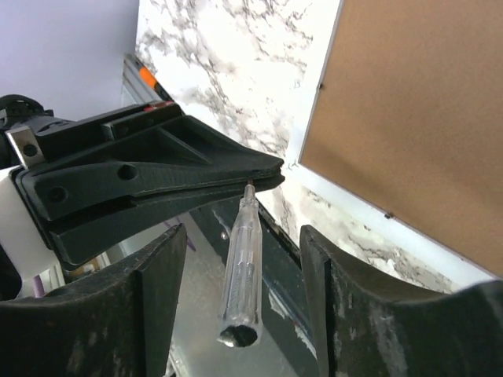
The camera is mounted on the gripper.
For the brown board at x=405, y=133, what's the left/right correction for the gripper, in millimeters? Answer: 113 mm right, roughly.
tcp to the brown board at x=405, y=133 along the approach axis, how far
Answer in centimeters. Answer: Approx. 8.7 cm.
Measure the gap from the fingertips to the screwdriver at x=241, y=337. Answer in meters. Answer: About 0.061 m.
